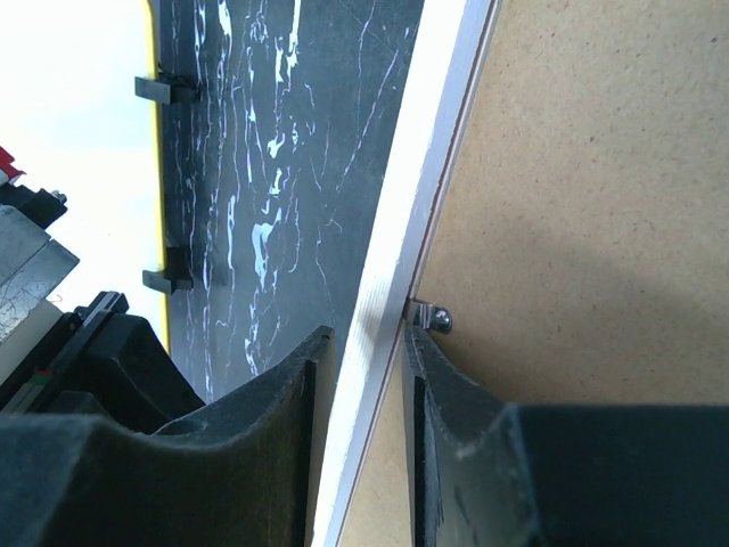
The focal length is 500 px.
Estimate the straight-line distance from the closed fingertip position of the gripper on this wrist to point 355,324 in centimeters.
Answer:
1.7

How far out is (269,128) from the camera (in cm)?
25.9

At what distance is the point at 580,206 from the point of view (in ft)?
0.33

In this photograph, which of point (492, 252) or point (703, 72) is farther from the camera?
point (492, 252)

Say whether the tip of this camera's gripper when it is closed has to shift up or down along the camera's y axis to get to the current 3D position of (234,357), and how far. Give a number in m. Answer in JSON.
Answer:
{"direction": "down", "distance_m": 0.041}

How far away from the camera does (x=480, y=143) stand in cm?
12.2

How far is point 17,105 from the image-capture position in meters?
0.37

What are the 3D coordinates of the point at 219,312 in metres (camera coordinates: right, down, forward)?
(-0.108, 0.029, 0.375)

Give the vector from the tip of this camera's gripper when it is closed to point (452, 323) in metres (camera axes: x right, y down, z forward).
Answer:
(0.025, -0.005, -0.011)

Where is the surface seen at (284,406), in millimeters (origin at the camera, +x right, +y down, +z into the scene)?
(-14, 23, 85)

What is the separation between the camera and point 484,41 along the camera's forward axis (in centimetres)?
11.6

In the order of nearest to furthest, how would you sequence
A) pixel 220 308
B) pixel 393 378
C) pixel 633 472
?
pixel 633 472, pixel 393 378, pixel 220 308

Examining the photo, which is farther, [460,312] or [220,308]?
[220,308]

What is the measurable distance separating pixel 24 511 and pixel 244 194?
0.927ft

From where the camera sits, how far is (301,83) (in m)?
0.22

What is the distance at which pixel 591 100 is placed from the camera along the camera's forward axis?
0.312 ft

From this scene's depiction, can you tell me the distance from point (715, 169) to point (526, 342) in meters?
0.06

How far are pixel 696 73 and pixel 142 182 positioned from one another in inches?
15.17

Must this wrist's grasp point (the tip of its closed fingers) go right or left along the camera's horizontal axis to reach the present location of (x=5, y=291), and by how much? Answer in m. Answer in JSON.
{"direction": "left", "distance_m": 0.091}

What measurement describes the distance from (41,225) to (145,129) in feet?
0.84

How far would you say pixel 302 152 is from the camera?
0.23m

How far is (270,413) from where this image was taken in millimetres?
81

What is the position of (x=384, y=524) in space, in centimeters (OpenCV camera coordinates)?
(0.8, 9.5, 18.4)

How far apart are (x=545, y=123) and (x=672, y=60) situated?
0.03 metres

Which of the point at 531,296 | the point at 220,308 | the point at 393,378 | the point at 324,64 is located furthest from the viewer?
the point at 220,308

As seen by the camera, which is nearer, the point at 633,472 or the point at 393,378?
the point at 633,472
